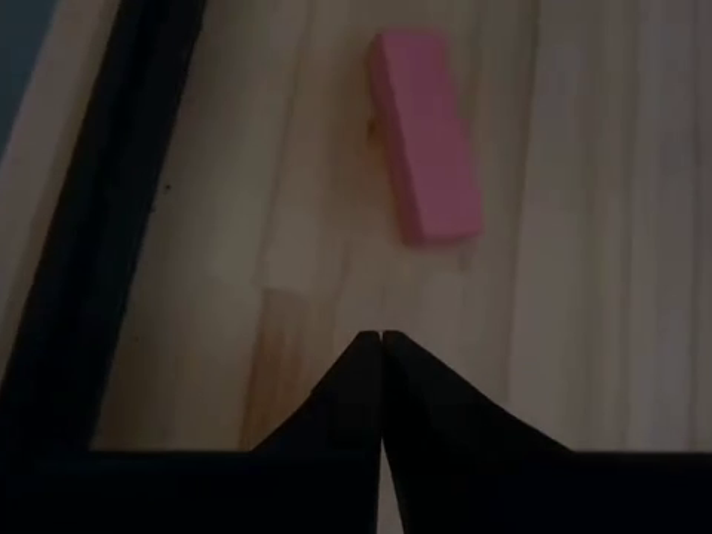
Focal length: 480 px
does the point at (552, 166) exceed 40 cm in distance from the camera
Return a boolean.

false

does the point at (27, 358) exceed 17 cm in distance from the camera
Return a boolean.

false

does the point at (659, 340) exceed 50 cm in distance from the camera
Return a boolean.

false

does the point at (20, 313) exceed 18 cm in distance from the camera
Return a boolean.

false

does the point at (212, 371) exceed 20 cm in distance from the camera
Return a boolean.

false

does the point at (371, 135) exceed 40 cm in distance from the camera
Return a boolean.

false

